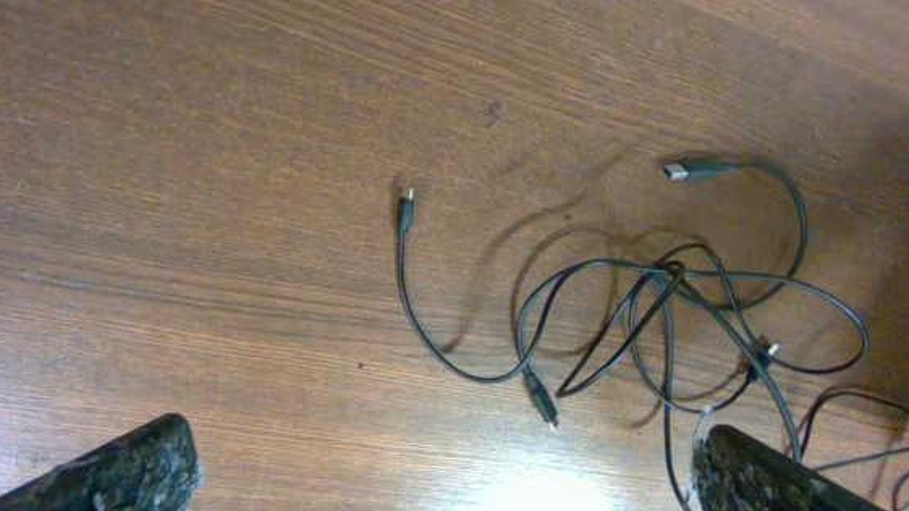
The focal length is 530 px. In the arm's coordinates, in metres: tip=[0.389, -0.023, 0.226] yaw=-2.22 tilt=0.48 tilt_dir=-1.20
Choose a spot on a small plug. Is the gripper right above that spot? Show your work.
Small plug: at (539, 392)
Going straight down, the gripper lands at: (358, 297)
Error right in the picture ≈ 0.122 m
Error up in the picture ≈ -0.068 m
Picture right, in the arm's axes = (cos(yaw), sin(yaw)) = (cos(-2.22), sin(-2.22)) = (-0.605, -0.797)
Picture up, in the arm's axes = (-sin(yaw), cos(yaw)) = (0.797, -0.605)
Move = error right × picture right + error up × picture up = 0.122 × (-0.605, -0.797) + (-0.068) × (0.797, -0.605) = (-0.128, -0.056) m
New position = tip + move = (0.389, -0.023) + (-0.128, -0.056) = (0.261, -0.079) m
Length of the move = √((-0.128)² + (-0.056)²) = 0.140 m
Lined up (within 0.02 m)? 0.140 ≥ 0.02, so no
